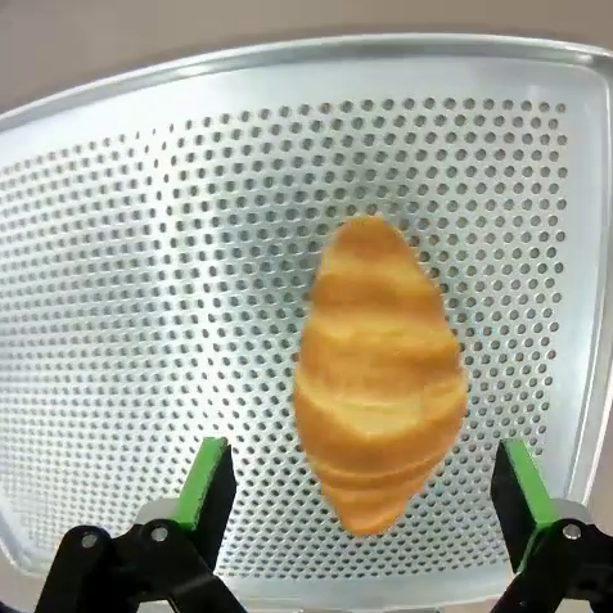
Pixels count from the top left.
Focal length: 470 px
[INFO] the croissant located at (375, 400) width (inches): 2.6
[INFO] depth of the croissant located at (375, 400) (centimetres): 15.9
